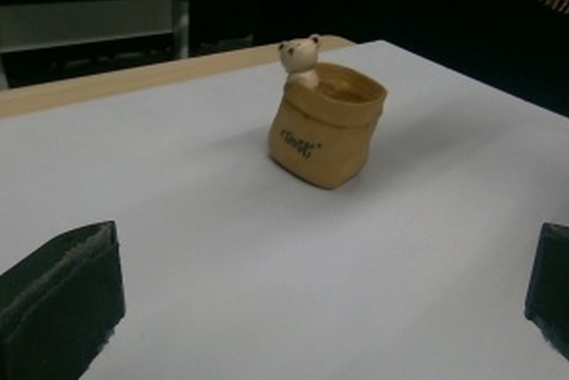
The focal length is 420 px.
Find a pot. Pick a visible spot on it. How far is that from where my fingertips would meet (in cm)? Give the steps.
Where the fingertips would meet: at (322, 236), depth ≈ 11.4 cm
Pot: at (322, 125), depth ≈ 30.6 cm
Ahead = object depth − fingertip depth = 30.6 − 11.4 = 19.2 cm
Right of the fingertips ≈ 1.6 cm
Down from the fingertips ≈ -6.9 cm
Distance = √(ahead² + right² + down²) = √(19.2² + 1.6² + (-6.9)²) = 20.5 cm
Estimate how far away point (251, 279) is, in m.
0.258
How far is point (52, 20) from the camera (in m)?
1.486
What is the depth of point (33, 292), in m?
0.061
